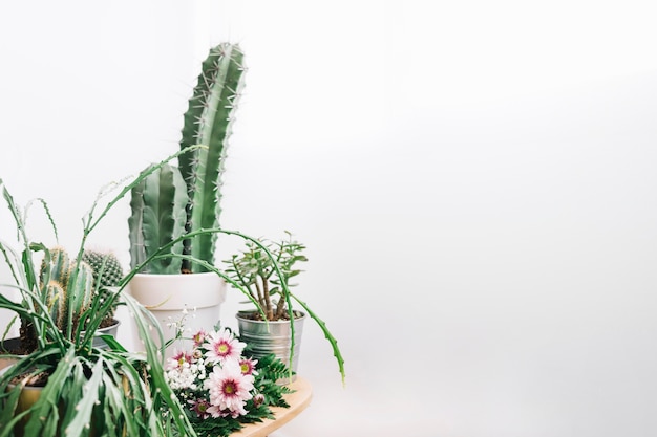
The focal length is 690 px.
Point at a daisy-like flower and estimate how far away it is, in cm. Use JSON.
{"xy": [229, 389], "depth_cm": 79.1}
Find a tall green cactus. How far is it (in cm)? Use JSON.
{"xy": [210, 135], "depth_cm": 102.9}
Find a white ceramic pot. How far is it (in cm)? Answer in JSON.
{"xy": [178, 301], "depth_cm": 93.0}
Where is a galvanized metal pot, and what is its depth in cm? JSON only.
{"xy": [272, 336], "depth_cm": 91.3}
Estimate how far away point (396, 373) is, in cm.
105.0
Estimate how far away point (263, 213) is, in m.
1.207
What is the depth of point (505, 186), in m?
0.958
